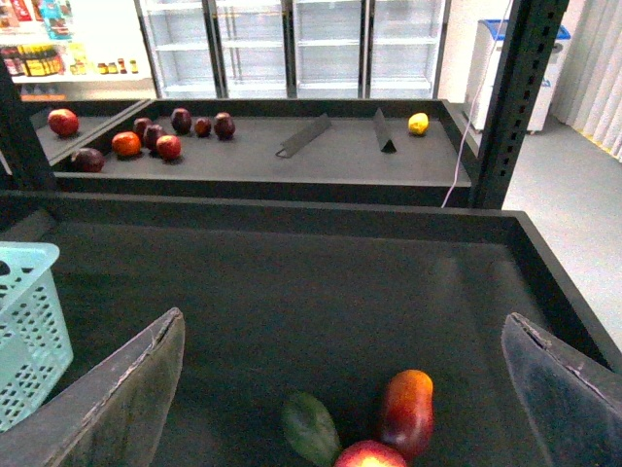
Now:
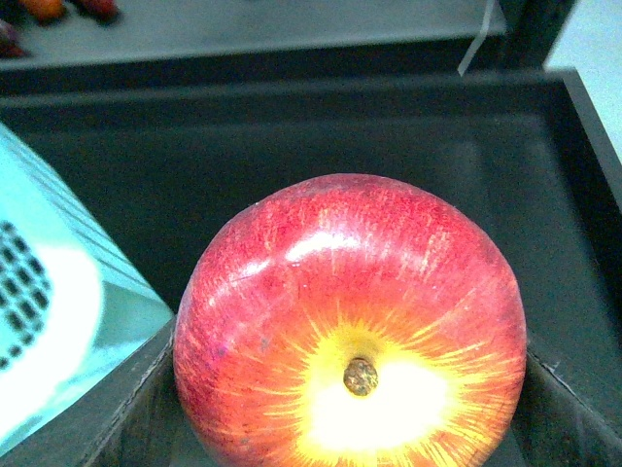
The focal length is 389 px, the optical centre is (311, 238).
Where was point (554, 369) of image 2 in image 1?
on the gripper
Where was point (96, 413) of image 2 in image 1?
on the gripper
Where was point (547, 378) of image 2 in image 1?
on the gripper
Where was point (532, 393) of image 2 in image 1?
on the gripper
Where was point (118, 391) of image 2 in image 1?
on the gripper
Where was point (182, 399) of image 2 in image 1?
on the gripper
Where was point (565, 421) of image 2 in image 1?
on the gripper
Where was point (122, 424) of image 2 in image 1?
on the gripper
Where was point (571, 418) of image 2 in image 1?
on the gripper
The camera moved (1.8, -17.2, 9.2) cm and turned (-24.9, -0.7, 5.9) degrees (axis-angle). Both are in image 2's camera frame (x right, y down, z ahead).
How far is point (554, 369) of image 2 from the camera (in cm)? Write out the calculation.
Match in image 1: it moves with the camera, so can't triangulate
Estimated depth ≈ 7.4 cm
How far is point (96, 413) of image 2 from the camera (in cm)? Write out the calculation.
Match in image 1: it moves with the camera, so can't triangulate
Estimated depth ≈ 6.3 cm
